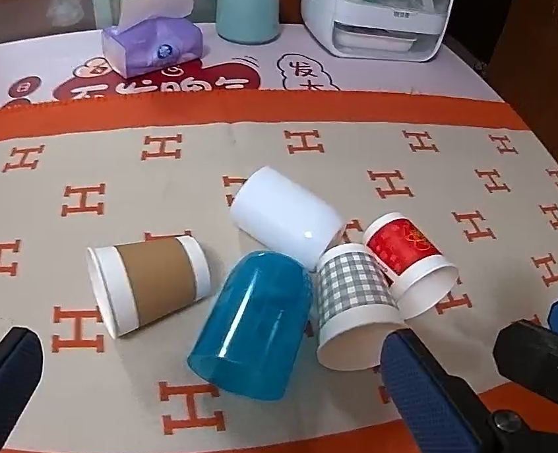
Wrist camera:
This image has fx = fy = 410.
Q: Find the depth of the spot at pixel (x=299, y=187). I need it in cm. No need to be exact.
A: 37 cm
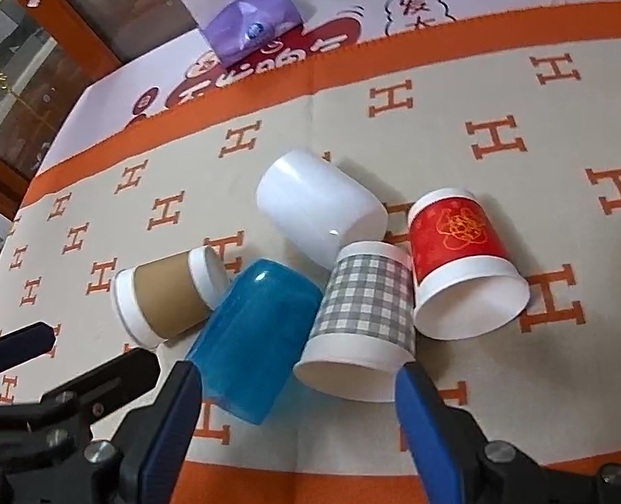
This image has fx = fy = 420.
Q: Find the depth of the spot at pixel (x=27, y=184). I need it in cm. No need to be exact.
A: 121 cm
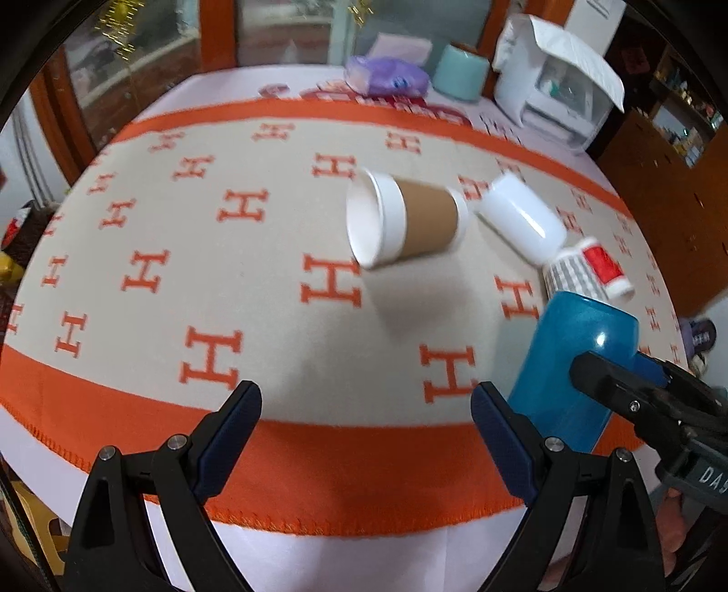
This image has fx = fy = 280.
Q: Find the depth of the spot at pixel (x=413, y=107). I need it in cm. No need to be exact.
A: 40 cm
